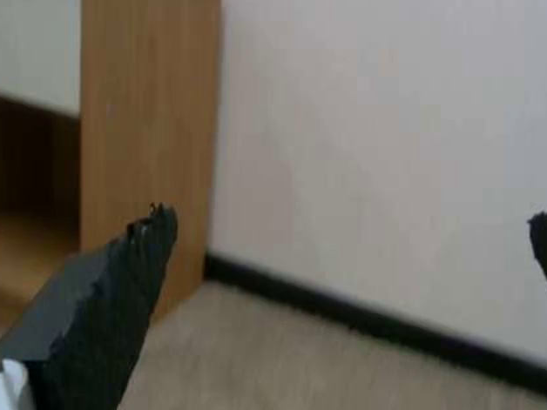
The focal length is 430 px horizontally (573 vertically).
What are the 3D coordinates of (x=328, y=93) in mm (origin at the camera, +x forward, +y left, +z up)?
(770, -102, 152)

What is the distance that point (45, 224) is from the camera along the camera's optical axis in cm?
85.2

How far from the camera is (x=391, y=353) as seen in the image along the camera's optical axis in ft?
2.488

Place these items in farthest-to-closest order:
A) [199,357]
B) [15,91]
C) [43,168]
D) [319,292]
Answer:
1. [43,168]
2. [319,292]
3. [199,357]
4. [15,91]

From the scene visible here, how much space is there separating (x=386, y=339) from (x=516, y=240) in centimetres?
26.8

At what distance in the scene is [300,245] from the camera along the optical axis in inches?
32.62

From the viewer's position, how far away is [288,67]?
79.2cm

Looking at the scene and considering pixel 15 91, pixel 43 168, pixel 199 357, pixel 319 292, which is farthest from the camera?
pixel 43 168

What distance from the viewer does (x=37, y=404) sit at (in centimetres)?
7.3

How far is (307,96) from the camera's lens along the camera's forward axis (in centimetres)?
78.5

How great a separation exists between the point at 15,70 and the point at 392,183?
576 mm

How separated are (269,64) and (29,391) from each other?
2.514 ft

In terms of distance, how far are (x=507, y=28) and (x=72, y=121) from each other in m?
0.851

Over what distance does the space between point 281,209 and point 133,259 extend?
2.407 feet

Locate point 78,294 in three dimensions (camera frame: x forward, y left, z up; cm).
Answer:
(8.5, 3.7, -1.3)

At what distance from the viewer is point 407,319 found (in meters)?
0.769

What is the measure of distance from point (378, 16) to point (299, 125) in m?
0.202

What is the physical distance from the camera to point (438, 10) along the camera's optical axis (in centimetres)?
68.4

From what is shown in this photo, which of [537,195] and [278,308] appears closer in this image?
[537,195]

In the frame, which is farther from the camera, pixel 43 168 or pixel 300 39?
pixel 43 168

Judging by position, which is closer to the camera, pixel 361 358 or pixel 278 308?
pixel 361 358

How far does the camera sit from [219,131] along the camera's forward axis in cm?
86.1

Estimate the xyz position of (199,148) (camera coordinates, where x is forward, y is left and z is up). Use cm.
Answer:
(80.3, 13.5, 7.8)
